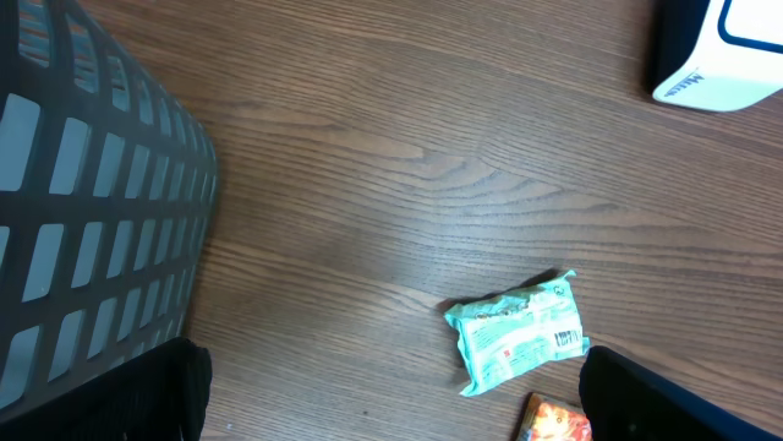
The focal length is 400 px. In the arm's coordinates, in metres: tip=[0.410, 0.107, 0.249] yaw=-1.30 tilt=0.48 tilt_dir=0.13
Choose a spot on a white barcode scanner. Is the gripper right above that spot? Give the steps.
White barcode scanner: at (716, 72)
Where the gripper would land: (369, 266)
Error right in the image ≈ 0.268 m
Error up in the image ≈ 0.159 m
Image right, in the arm's axes = (cos(yaw), sin(yaw)) = (cos(-1.30), sin(-1.30)) = (0.267, -0.964)
Image up, in the arm's axes = (-sin(yaw), cos(yaw)) = (0.964, 0.267)
Move = error right * image right + error up * image up = 0.268 * (0.267, -0.964) + 0.159 * (0.964, 0.267) = (0.225, -0.216) m
New position = tip + move = (0.410, 0.107) + (0.225, -0.216) = (0.635, -0.109) m
Length of the move = sqrt(0.225^2 + (-0.216)^2) = 0.312 m
Lined up (within 0.02 m)? 0.312 >= 0.02, so no
